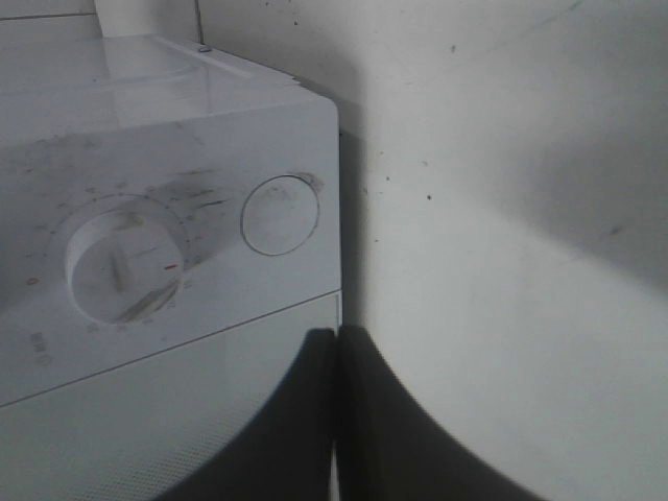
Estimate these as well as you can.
> is the round button thinner than 1.5cm across
True or false?
false
> depth from camera for the round button
(in centimetres) Digits only.
21.3
